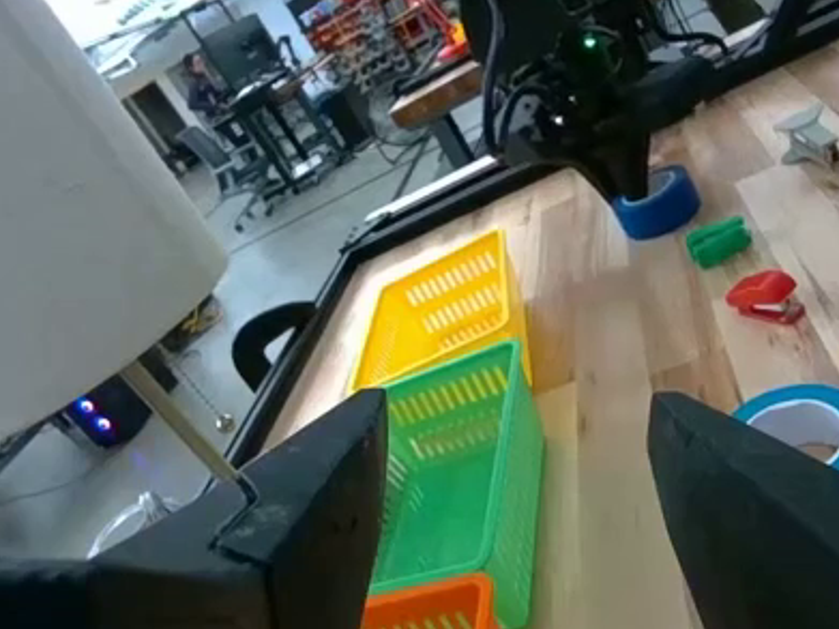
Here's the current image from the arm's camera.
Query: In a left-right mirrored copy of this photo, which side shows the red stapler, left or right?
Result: Left.
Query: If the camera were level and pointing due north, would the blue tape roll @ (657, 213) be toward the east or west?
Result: East.
